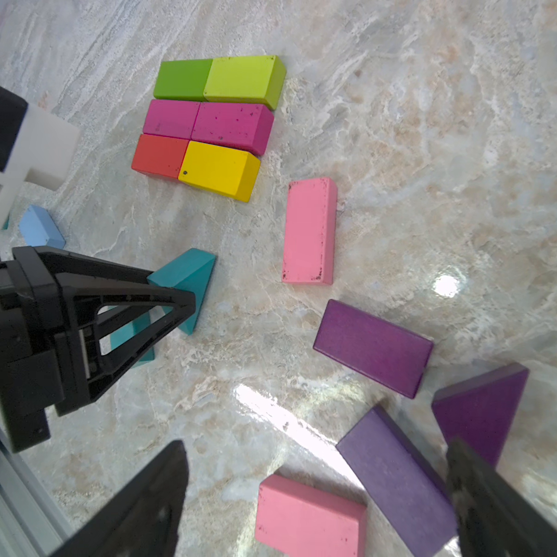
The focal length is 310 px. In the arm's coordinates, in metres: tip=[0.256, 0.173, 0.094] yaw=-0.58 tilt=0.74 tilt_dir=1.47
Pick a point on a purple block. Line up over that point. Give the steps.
Purple block: at (383, 351)
Spot straight below the gripper: (377, 409)
Gap right in the picture ≈ 0.004 m
Gap up in the picture ≈ 0.027 m
Picture right, in the arm's axes = (cos(yaw), sin(yaw)) = (cos(-0.58), sin(-0.58)) = (0.836, -0.548)
Picture up, in the arm's axes = (-sin(yaw), cos(yaw)) = (0.548, 0.836)
Move = gap right × picture right + gap up × picture up = 0.004 × (0.836, -0.548) + 0.027 × (0.548, 0.836) = (0.018, 0.020) m
Goal = tip + move = (0.256, 0.173) + (0.018, 0.020) = (0.274, 0.193) m
Length of the move = √(0.018² + 0.020²) = 0.027 m
Lined up before the move (within 0.02 m)? 0.027 ≥ 0.02, so no
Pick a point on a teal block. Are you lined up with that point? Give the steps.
Teal block: at (184, 273)
Spot straight below the gripper: (377, 409)
Gap right in the picture ≈ -0.132 m
Gap up in the picture ≈ 0.074 m
Picture right, in the arm's axes = (cos(yaw), sin(yaw)) = (cos(-0.58), sin(-0.58)) = (0.836, -0.548)
Picture up, in the arm's axes = (-sin(yaw), cos(yaw)) = (0.548, 0.836)
Move = gap right × picture right + gap up × picture up = -0.132 × (0.836, -0.548) + 0.074 × (0.548, 0.836) = (-0.070, 0.134) m
Goal = tip + move = (0.256, 0.173) + (-0.070, 0.134) = (0.186, 0.307) m
Length of the move = √((-0.070)² + 0.134²) = 0.151 m
Lined up (within 0.02 m)? 0.151 ≥ 0.02, so no
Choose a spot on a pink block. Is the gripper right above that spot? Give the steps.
Pink block: at (308, 523)
Spot straight below the gripper: (377, 409)
Gap right in the picture ≈ -0.038 m
Gap up in the picture ≈ -0.057 m
Picture right, in the arm's axes = (cos(yaw), sin(yaw)) = (cos(-0.58), sin(-0.58)) = (0.836, -0.548)
Picture up, in the arm's axes = (-sin(yaw), cos(yaw)) = (0.548, 0.836)
Move = gap right × picture right + gap up × picture up = -0.038 × (0.836, -0.548) + (-0.057) × (0.548, 0.836) = (-0.063, -0.027) m
Goal = tip + move = (0.256, 0.173) + (-0.063, -0.027) = (0.193, 0.146) m
Length of the move = √((-0.063)² + (-0.027)²) = 0.069 m
Lined up (within 0.02 m)? 0.069 ≥ 0.02, so no
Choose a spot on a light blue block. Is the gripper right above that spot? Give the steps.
Light blue block: at (39, 230)
Spot straight below the gripper: (377, 409)
Gap right in the picture ≈ -0.336 m
Gap up in the picture ≈ 0.128 m
Picture right, in the arm's axes = (cos(yaw), sin(yaw)) = (cos(-0.58), sin(-0.58)) = (0.836, -0.548)
Picture up, in the arm's axes = (-sin(yaw), cos(yaw)) = (0.548, 0.836)
Move = gap right × picture right + gap up × picture up = -0.336 × (0.836, -0.548) + 0.128 × (0.548, 0.836) = (-0.211, 0.291) m
Goal = tip + move = (0.256, 0.173) + (-0.211, 0.291) = (0.045, 0.464) m
Length of the move = √((-0.211)² + 0.291²) = 0.359 m
Lined up (within 0.02 m)? 0.359 ≥ 0.02, so no
